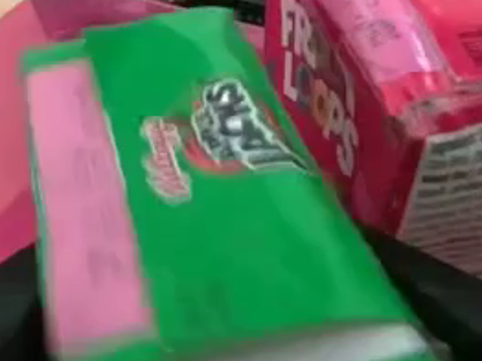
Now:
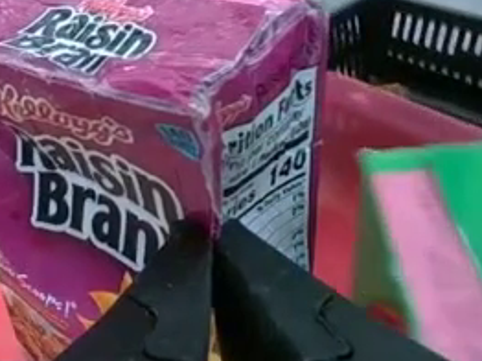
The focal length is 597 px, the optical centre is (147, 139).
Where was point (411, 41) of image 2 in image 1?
out of view
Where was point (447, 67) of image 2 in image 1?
out of view
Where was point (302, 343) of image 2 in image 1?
on the gripper
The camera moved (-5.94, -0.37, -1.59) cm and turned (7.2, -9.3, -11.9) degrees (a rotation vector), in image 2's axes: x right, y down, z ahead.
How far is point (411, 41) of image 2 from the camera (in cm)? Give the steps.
In image 1: out of view, so can't triangulate
Depth ≈ 34.1 cm
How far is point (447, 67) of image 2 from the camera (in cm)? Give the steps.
In image 1: out of view, so can't triangulate
Depth ≈ 32.8 cm
